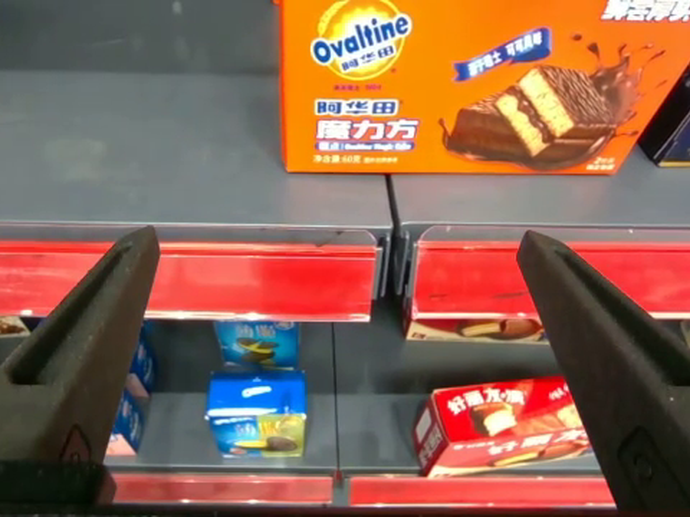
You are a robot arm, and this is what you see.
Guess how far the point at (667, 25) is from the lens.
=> 20.4 cm.
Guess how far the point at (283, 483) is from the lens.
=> 55.1 cm.
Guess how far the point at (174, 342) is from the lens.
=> 62.1 cm.
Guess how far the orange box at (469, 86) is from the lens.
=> 21.9 cm.
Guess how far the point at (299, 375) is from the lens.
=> 48.1 cm.
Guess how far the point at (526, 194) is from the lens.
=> 25.2 cm.
